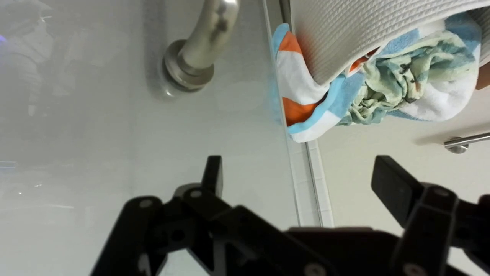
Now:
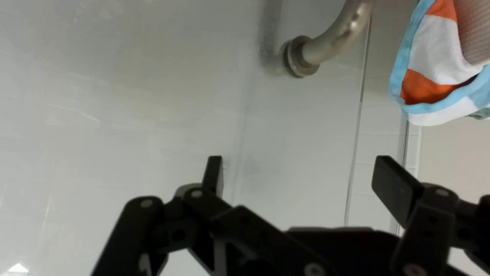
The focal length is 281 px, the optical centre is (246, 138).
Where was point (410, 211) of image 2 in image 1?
on the gripper
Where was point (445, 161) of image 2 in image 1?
[343, 165]
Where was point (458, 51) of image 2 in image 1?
[308, 76]
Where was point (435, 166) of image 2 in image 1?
[337, 171]
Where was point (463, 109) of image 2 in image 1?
[329, 121]
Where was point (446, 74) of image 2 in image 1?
[306, 96]
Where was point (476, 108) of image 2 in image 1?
[338, 118]
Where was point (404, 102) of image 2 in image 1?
[286, 125]
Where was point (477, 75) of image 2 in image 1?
[327, 92]
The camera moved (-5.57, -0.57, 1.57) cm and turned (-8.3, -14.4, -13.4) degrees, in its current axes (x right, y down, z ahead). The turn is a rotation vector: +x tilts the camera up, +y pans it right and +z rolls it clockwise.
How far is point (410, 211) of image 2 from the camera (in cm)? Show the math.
Same point in image 1: it moves with the camera, so can't triangulate
Estimated depth ≈ 12.7 cm
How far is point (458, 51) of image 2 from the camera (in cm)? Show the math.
Same point in image 1: (308, 76)
Lens distortion: small
Without the rotation = (308, 76) rotated by (8.3, 14.4, 13.4) degrees = (413, 51)
Parallax in x = 413 - 458 = -45 px
Pixels from centre = 413 - 246 = 167 px
Depth = (focal length · move right - pixels from centre · move ahead) / parallax = (281 · (-5.57) - 167 · 1.57) / (-45) = (-1565.17 - 262.19) / (-45) = -1827.36 / (-45) = 40.6 cm
